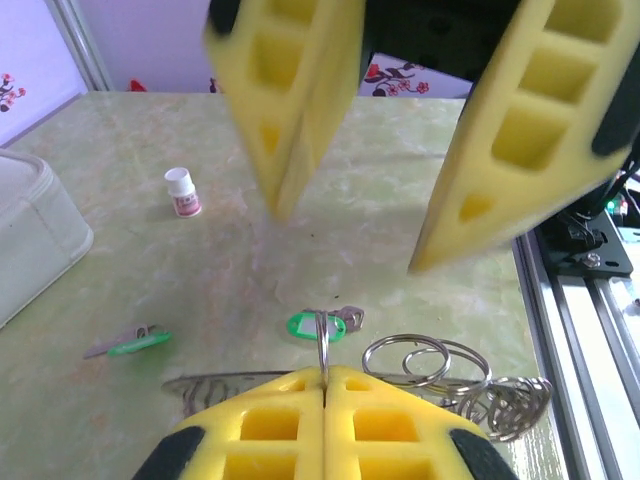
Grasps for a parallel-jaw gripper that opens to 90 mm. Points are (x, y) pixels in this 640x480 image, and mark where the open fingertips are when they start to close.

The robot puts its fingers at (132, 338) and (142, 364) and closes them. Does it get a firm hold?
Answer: Yes

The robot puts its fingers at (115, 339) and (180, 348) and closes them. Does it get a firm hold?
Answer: No

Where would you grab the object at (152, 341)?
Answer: [[139, 333], [147, 362]]

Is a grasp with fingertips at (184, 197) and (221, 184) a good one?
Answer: No

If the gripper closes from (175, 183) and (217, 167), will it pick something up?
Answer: No

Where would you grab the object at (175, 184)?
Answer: [[162, 204], [205, 190]]

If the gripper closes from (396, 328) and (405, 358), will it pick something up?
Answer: Yes

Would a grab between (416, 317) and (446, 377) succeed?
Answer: No

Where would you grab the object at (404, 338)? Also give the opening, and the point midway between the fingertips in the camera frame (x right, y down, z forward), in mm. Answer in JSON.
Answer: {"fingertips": [[390, 327], [403, 358]], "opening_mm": 29, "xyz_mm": [61, 82, 311]}

